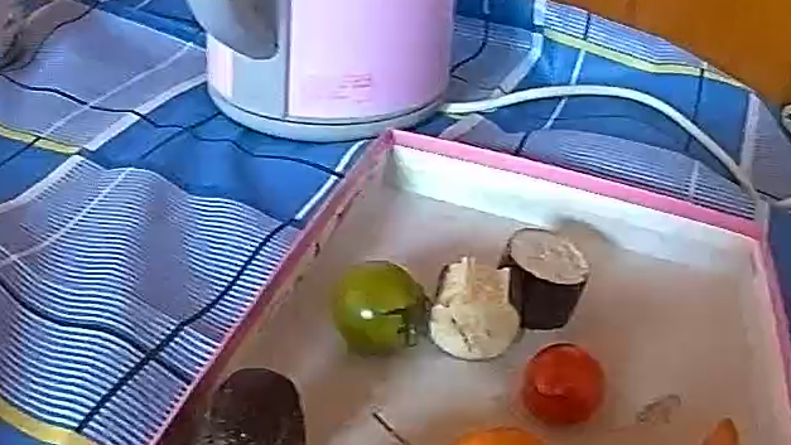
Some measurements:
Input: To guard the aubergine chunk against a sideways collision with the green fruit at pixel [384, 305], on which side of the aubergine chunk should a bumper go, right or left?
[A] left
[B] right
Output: A
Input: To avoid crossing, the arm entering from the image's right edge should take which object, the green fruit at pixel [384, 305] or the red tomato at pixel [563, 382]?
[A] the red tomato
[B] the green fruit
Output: A
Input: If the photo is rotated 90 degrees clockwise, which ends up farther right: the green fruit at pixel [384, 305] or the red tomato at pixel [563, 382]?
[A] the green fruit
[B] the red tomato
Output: A
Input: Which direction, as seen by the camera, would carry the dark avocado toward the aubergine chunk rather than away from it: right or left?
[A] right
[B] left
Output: A
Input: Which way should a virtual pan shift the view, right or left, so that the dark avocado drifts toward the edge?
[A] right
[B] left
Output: A
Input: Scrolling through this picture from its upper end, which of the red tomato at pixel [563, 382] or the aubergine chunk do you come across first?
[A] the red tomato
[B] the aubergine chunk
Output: B
